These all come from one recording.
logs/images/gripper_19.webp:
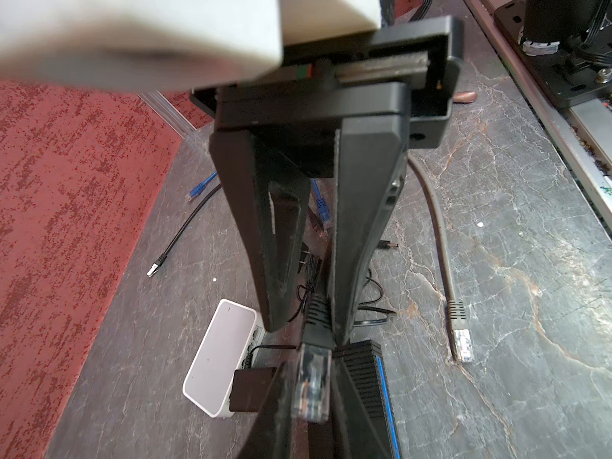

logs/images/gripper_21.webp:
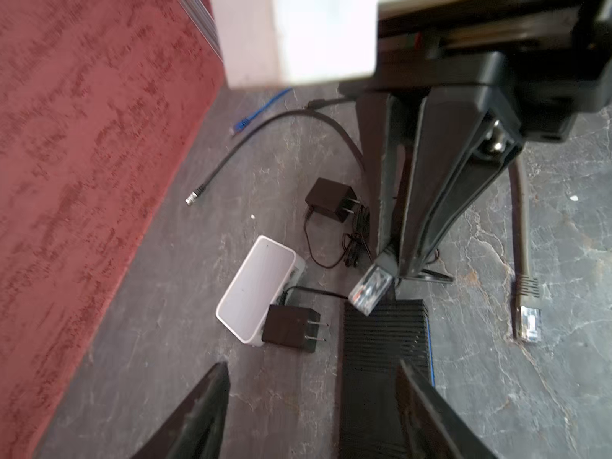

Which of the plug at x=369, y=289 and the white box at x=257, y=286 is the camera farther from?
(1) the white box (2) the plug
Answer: 1
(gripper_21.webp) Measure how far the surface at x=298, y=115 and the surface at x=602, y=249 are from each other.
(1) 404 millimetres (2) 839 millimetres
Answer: 1
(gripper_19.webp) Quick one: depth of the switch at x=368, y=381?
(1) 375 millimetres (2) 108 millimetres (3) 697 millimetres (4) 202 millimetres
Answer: 4
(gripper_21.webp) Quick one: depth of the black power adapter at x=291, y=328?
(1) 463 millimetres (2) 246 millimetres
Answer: 2
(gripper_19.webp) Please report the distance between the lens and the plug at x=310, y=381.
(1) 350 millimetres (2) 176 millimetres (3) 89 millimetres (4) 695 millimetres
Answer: 3
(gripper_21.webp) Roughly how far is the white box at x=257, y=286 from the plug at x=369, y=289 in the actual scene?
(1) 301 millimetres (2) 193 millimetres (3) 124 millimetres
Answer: 2
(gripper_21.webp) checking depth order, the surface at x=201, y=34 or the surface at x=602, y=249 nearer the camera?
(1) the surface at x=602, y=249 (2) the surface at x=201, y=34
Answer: 1
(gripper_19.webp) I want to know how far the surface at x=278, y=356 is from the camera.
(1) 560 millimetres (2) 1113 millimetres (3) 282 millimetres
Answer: 3
